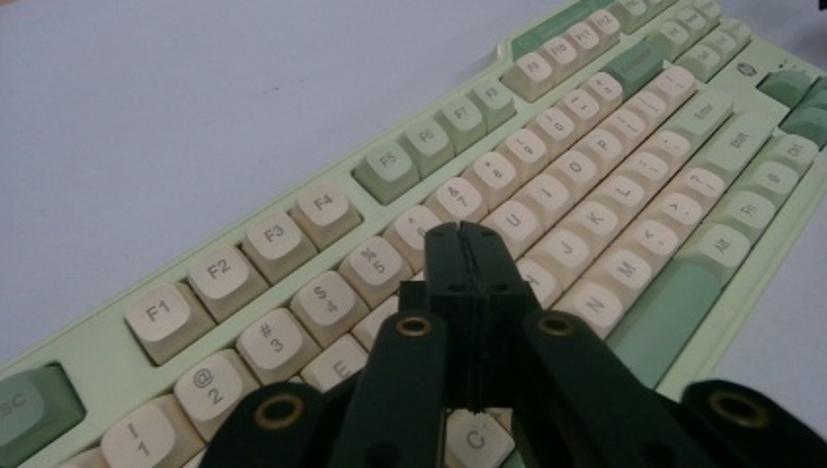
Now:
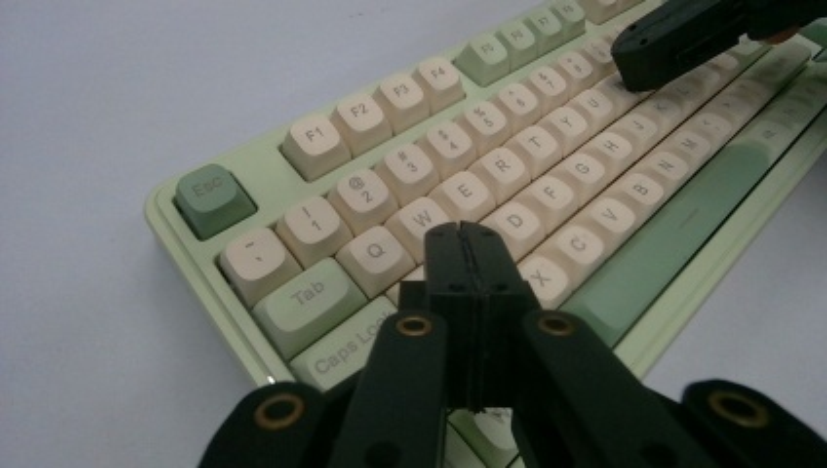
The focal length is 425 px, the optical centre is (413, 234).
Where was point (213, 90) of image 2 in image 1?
[96, 203]
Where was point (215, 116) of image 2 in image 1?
[94, 238]
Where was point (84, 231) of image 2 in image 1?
out of view
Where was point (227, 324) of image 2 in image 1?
out of view
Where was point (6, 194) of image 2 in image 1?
out of view
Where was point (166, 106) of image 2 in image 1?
[39, 228]
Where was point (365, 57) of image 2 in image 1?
[275, 145]
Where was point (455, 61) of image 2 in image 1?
[354, 172]
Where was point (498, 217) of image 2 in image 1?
hidden
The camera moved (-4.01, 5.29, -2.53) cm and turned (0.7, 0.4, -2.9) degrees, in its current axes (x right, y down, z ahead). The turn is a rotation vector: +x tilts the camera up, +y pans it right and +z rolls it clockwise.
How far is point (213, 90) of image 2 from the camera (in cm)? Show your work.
In image 1: (96, 203)
Lens distortion: small
Without the rotation = (96, 203) rotated by (-0.7, -0.4, 2.9) degrees = (94, 192)
Shift in x = 94 - 213 = -119 px
Pixels from centre = 94 - 413 = -319 px
Depth = (focal length * move right - pixels from centre * move ahead) / shift = (425 * (-4.01) - (-319) * (-2.53)) / (-119) = (-1704.25 - 807.07) / (-119) = -2511.32 / (-119) = 21.1 cm
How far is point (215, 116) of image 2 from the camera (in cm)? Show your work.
In image 1: (94, 238)
Lens distortion: small
Without the rotation = (94, 238) rotated by (-0.7, -0.4, 2.9) degrees = (89, 227)
Shift in x = 89 - 215 = -126 px
Pixels from centre = 89 - 413 = -324 px
Depth = (focal length * move right - pixels from centre * move ahead) / shift = (425 * (-4.01) - (-324) * (-2.53)) / (-126) = (-1704.25 - 819.72) / (-126) = -2523.97 / (-126) = 20.0 cm
